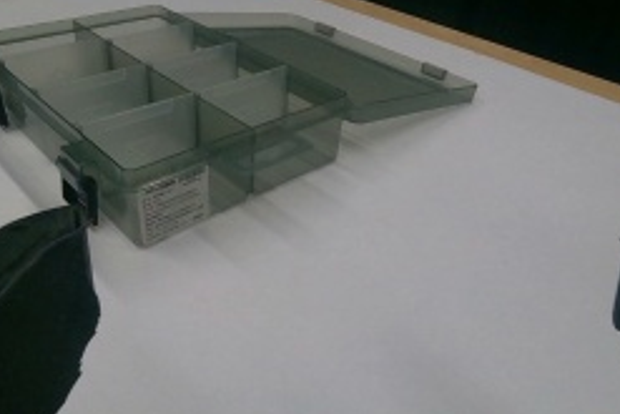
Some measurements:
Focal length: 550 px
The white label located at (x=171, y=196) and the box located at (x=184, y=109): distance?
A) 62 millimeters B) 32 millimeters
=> A) 62 millimeters
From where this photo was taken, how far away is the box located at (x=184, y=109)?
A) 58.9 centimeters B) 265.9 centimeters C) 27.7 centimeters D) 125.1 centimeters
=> C) 27.7 centimeters
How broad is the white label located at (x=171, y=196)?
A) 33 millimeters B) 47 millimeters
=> A) 33 millimeters
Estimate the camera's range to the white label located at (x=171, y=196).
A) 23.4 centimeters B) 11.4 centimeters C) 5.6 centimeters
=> A) 23.4 centimeters
